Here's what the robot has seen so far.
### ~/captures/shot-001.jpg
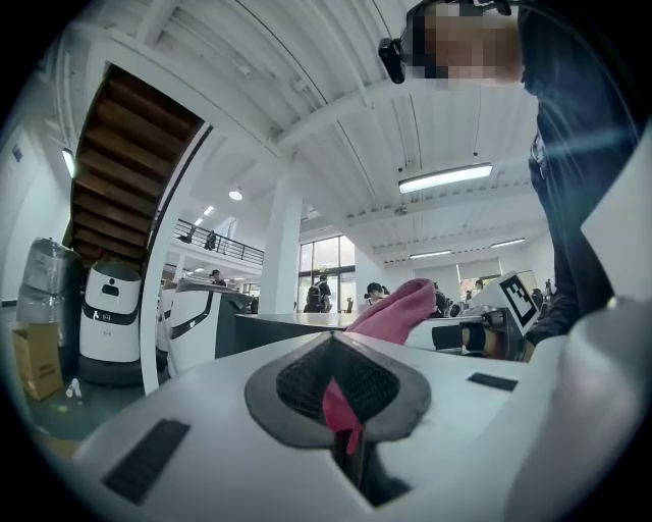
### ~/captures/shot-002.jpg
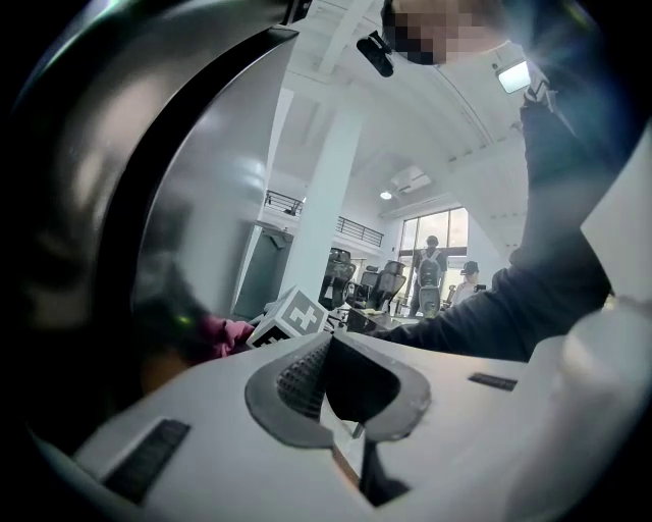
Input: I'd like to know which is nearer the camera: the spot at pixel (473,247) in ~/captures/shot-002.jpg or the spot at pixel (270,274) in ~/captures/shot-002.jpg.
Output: spot at pixel (270,274) in ~/captures/shot-002.jpg
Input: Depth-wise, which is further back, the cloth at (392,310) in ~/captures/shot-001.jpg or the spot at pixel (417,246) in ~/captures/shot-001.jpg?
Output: spot at pixel (417,246) in ~/captures/shot-001.jpg
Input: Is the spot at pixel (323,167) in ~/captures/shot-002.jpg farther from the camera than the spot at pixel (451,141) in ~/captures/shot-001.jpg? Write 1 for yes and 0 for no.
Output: 0
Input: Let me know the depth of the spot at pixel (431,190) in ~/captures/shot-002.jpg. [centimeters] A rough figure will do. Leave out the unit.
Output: 478
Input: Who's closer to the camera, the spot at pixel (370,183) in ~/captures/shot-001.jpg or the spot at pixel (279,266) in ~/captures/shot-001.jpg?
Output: spot at pixel (279,266) in ~/captures/shot-001.jpg
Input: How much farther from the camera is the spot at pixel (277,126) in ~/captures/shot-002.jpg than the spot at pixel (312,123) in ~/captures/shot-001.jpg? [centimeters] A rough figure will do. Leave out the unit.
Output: 101
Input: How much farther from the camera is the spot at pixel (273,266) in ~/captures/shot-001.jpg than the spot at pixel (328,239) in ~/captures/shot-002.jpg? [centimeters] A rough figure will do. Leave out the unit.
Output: 38
